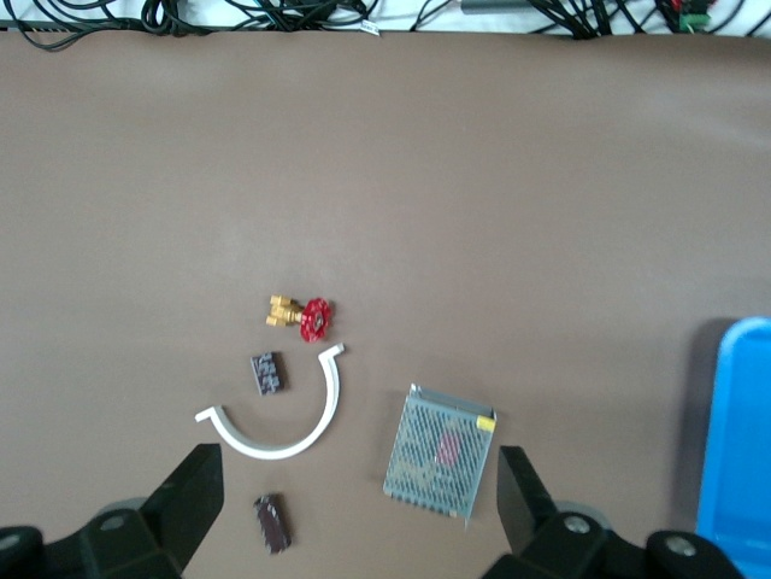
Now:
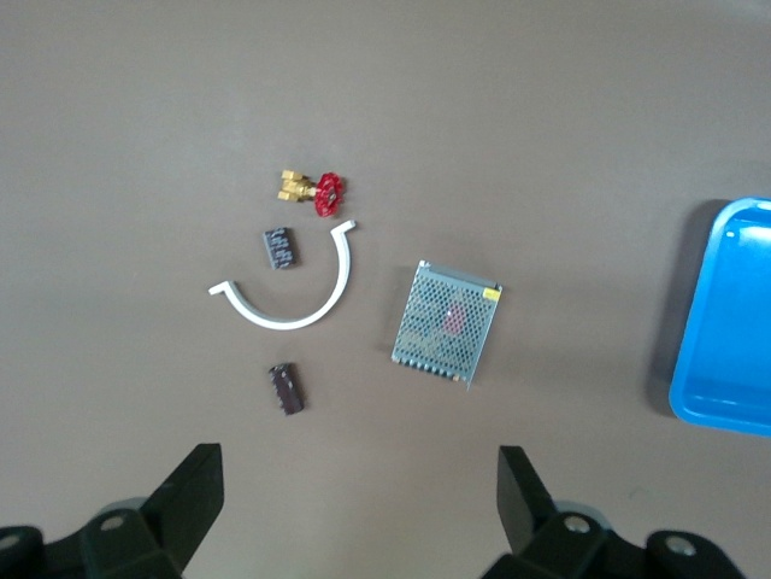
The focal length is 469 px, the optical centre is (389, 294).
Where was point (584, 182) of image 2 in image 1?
[579, 302]
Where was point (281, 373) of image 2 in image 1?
[266, 506]
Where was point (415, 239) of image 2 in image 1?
[405, 362]
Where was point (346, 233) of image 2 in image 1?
[335, 357]
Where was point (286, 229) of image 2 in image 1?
[273, 354]
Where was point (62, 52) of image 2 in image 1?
[71, 188]
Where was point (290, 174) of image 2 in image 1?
[278, 299]
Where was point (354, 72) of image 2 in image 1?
[342, 200]
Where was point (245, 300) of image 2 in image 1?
[231, 426]
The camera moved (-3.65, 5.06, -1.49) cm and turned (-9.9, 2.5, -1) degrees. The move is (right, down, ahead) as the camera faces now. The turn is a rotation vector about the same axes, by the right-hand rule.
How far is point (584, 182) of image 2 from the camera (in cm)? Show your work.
In image 1: (579, 302)
Lens distortion: small
Without the rotation = (579, 302) rotated by (9.9, -2.5, 1) degrees = (558, 224)
Disparity in y = 224 - 182 = 42 px
Pixels from centre = 224 - 294 = -70 px
Depth = (focal length * move down - pixels from centre * move ahead) / disparity = (469 * 5.06 - (-70) * (-1.49)) / 42 = (2373.14 - 104.3) / 42 = 2268.84 / 42 = 54.0 cm
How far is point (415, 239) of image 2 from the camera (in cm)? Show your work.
In image 1: (405, 362)
Lens distortion: small
Without the rotation = (405, 362) rotated by (9.9, -2.5, 1) degrees = (384, 281)
Disparity in y = 281 - 239 = 42 px
Pixels from centre = 281 - 294 = -13 px
Depth = (focal length * move down - pixels from centre * move ahead) / disparity = (469 * 5.06 - (-13) * (-1.49)) / 42 = (2373.14 - 19.37) / 42 = 2353.77 / 42 = 56.0 cm
